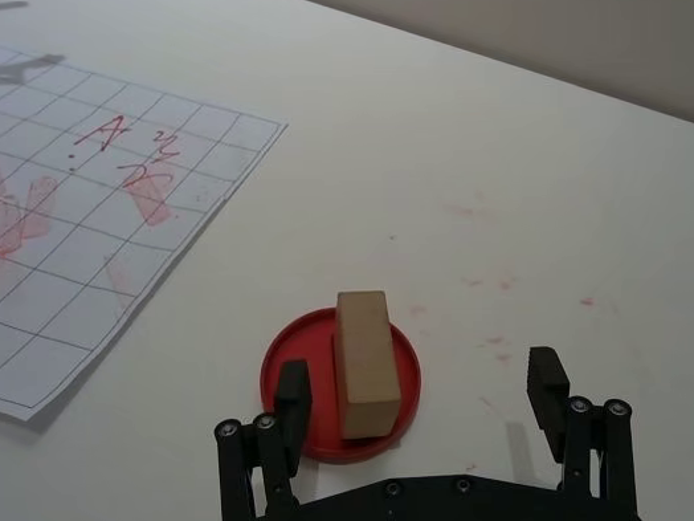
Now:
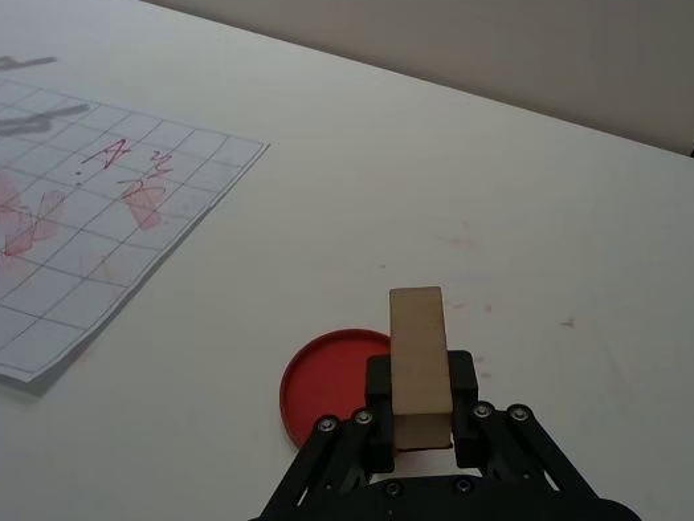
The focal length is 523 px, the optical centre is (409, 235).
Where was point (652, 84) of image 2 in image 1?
[672, 48]
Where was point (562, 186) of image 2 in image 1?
[577, 155]
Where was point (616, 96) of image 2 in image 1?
[633, 60]
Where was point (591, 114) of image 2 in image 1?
[605, 79]
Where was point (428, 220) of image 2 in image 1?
[438, 189]
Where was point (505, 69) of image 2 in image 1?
[516, 28]
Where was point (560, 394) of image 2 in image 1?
[582, 378]
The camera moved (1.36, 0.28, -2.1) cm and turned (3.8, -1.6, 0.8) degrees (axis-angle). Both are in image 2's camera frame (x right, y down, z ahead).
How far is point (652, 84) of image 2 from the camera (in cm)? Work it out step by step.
Same point in image 1: (672, 48)
Lens distortion: small
Without the rotation = (672, 48) rotated by (-3.8, 1.6, -0.8) degrees = (682, 80)
Parallax in x = 682 - 652 = 30 px
Pixels from centre = 682 - 409 = 273 px
Depth = (focal length * move right - pixels from centre * move ahead) / parallax = (523 * 1.36 - 273 * (-2.1)) / 30 = (711.28 - (-573.3)) / 30 = 1284.58 / 30 = 42.8 cm
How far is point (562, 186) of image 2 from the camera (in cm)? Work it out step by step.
Same point in image 1: (577, 155)
Lens distortion: small
Without the rotation = (577, 155) rotated by (-3.8, 1.6, -0.8) degrees = (591, 187)
Parallax in x = 591 - 562 = 29 px
Pixels from centre = 591 - 409 = 182 px
Depth = (focal length * move right - pixels from centre * move ahead) / parallax = (523 * 1.36 - 182 * (-2.1)) / 29 = (711.28 - (-382.2)) / 29 = 1093.48 / 29 = 37.7 cm
